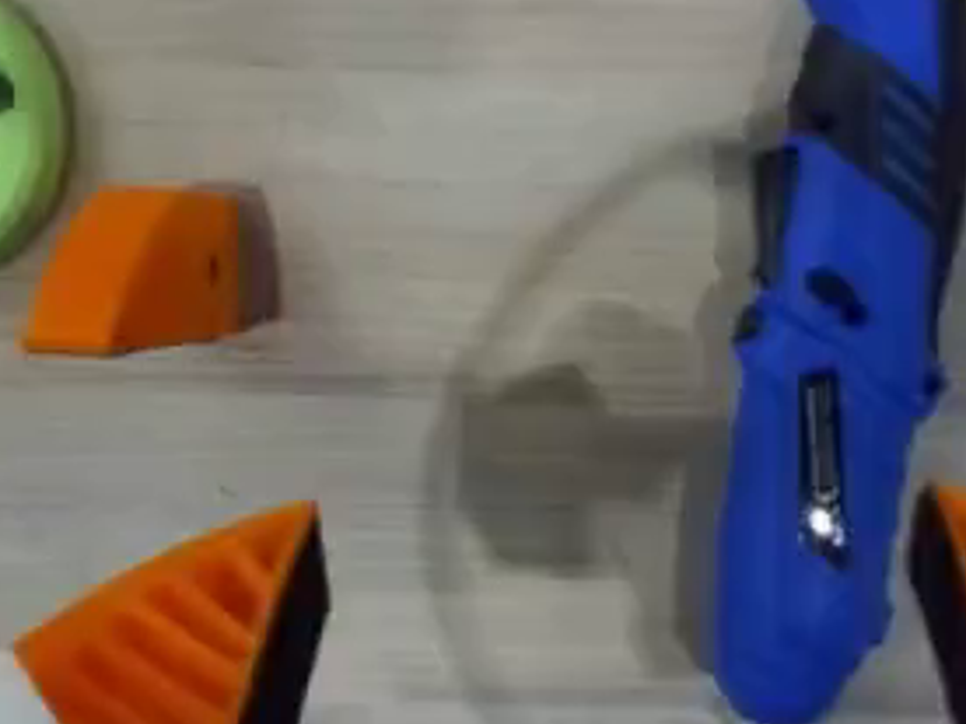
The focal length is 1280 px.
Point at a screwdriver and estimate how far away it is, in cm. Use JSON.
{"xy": [845, 355], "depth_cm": 31.8}
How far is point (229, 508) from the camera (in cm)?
37.5
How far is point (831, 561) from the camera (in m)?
0.324
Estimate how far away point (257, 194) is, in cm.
36.1
